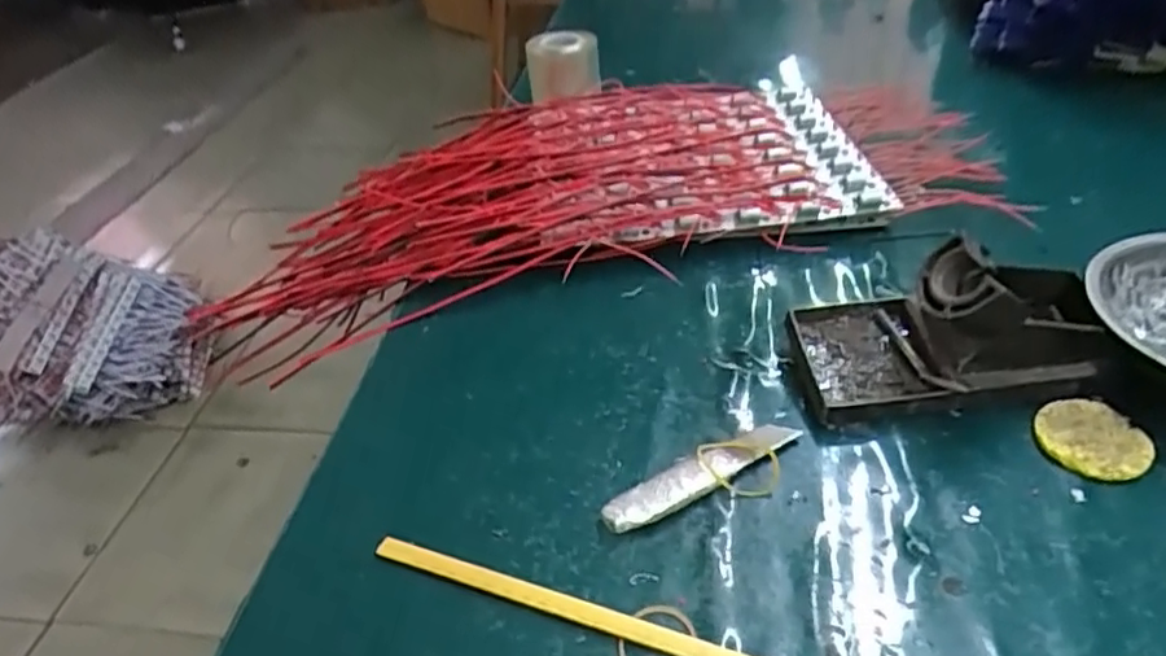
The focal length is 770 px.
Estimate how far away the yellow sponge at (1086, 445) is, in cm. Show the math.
Opposite edges: (1041, 406), (1145, 474)
Real size ≈ 5.8 cm
Size in pixels = √((1145 − 1041)² + (474 − 406)²) = 124 px
Distance = focal length × real size ÷ size in pixels = 770 × 5.8 ÷ 124 = 36.0 cm
